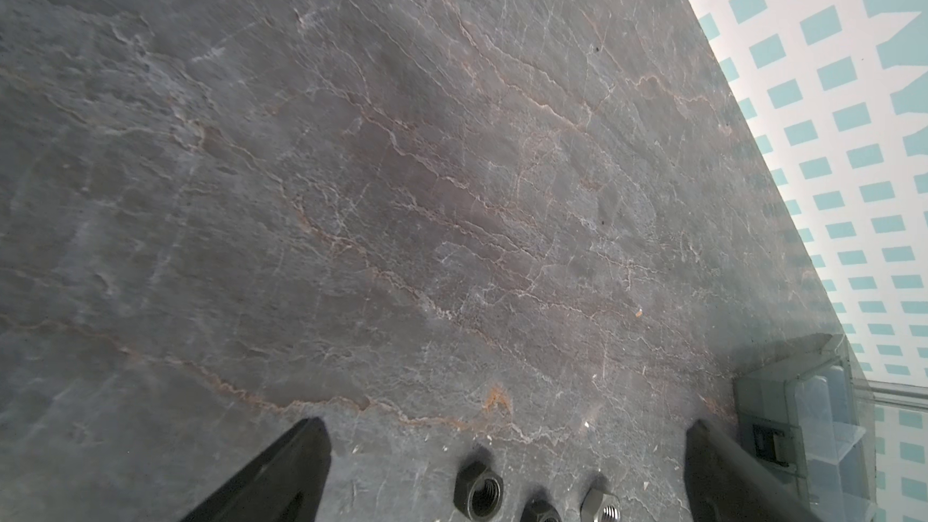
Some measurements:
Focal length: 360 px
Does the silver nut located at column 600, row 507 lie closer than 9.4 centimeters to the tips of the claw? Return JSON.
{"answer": false}

